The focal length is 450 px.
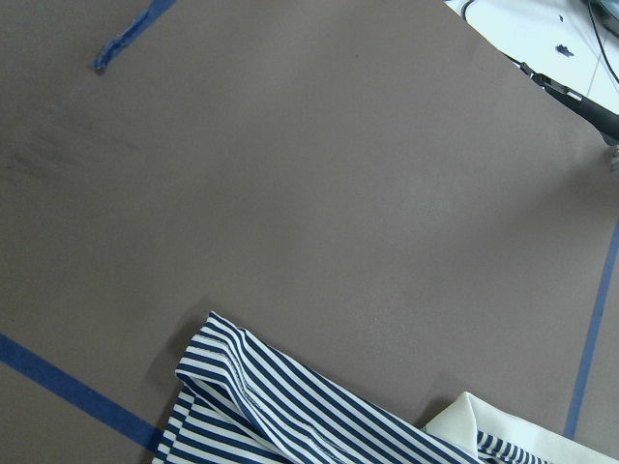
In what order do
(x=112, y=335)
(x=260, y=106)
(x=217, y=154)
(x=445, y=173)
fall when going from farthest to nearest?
(x=445, y=173), (x=260, y=106), (x=217, y=154), (x=112, y=335)

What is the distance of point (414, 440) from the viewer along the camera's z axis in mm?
262

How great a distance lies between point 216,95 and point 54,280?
0.146m

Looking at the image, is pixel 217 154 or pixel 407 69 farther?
pixel 407 69

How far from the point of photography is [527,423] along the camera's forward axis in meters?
0.304

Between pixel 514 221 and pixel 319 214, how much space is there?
0.168 m

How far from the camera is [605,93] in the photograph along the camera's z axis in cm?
64.4

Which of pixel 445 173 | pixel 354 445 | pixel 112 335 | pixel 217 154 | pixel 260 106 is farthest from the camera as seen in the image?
pixel 445 173

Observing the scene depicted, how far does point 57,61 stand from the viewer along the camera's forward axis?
0.257m

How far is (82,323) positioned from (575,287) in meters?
0.357

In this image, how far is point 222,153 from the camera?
0.920 ft

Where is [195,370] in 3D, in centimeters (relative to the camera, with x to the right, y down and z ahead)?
(-5.8, 6.9, 22.8)

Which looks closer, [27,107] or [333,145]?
[27,107]

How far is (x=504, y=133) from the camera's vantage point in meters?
0.380

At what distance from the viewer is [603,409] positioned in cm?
34.0

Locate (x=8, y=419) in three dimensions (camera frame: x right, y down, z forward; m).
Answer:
(-0.139, 0.085, 0.206)

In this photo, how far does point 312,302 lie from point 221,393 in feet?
0.251

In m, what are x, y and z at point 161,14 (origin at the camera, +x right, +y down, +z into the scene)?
(-0.096, -0.142, 0.290)

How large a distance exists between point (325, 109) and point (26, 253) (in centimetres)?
20.4

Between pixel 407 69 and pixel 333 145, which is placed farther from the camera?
pixel 407 69

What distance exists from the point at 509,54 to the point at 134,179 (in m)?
0.527

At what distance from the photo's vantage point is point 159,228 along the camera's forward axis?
25.4 cm

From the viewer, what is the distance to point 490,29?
0.585m
